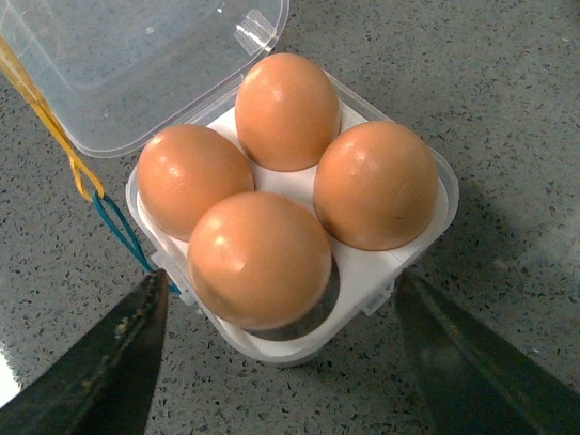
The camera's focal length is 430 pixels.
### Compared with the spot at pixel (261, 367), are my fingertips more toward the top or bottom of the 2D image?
top

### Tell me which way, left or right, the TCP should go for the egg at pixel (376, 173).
right

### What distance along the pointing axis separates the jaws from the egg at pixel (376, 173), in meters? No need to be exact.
0.04 m

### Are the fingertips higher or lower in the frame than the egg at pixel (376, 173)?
lower

